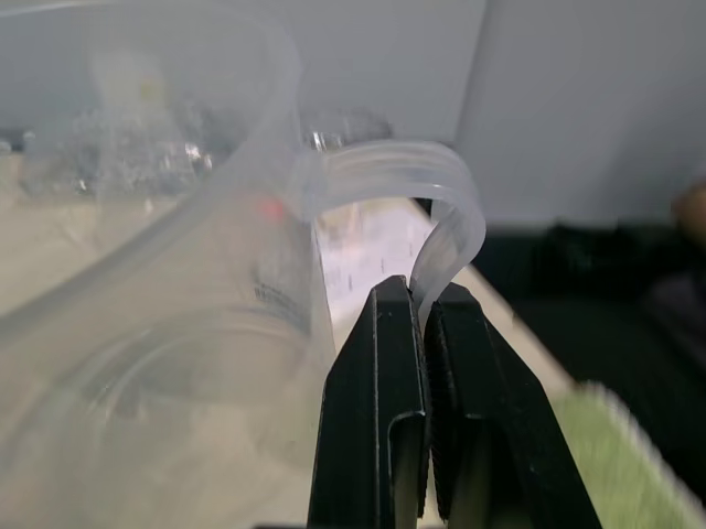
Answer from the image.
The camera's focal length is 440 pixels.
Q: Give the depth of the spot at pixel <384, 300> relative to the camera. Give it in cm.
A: The distance from the camera to the spot at pixel <384, 300> is 7.7 centimeters.
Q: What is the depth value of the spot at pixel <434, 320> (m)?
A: The depth of the spot at pixel <434, 320> is 0.073 meters.
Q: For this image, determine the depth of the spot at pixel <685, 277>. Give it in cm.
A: Along the camera's viewing axis, the spot at pixel <685, 277> is 82.1 centimeters out.
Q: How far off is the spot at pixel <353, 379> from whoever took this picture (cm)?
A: The camera sees the spot at pixel <353, 379> at a depth of 6.3 centimeters.
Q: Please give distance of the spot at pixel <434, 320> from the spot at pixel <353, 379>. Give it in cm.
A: The distance from the spot at pixel <434, 320> to the spot at pixel <353, 379> is 1.9 centimeters.
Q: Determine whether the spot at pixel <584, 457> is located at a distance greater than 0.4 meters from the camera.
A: no
